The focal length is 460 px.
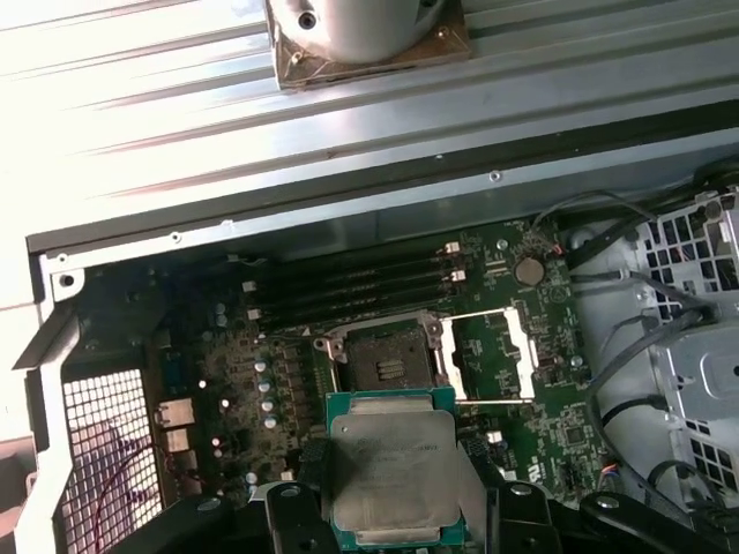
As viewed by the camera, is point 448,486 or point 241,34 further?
point 241,34

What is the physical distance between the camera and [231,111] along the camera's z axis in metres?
0.38

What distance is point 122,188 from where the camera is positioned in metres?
0.38

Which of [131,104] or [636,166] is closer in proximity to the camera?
[636,166]

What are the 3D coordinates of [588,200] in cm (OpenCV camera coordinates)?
(16.0, -5.9, 32.8)

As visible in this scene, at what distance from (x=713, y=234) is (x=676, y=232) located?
3.2 centimetres

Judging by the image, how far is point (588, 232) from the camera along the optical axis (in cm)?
35.4

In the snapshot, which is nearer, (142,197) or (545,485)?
(545,485)

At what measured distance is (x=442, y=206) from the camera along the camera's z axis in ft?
0.86

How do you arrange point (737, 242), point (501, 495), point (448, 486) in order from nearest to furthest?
point (501, 495)
point (448, 486)
point (737, 242)

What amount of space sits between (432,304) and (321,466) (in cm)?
21.4

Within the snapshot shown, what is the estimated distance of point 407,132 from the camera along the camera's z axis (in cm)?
37.1

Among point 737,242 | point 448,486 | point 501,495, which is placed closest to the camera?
point 501,495

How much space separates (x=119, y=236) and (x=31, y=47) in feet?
1.05

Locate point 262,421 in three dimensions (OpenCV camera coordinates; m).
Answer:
(-0.076, 0.102, 0.334)

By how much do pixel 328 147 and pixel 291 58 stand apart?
0.254 feet

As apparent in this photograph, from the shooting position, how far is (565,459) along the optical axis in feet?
1.07

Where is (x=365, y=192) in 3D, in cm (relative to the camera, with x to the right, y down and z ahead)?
(-0.1, -3.8, 19.4)

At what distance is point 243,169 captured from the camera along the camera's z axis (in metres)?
0.37

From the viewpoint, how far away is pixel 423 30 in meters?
0.36

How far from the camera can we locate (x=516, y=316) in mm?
335

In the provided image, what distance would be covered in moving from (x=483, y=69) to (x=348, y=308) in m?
0.23

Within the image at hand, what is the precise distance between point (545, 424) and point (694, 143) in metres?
0.21
